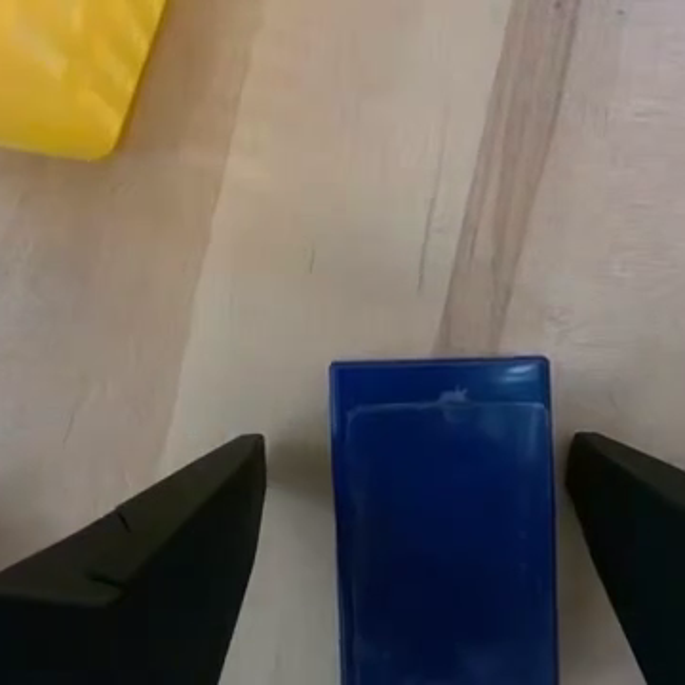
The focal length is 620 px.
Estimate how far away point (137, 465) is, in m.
0.11
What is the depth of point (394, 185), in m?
0.10
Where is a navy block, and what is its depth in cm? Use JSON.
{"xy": [446, 514], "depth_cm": 8.6}
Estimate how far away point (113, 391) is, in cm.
10.5
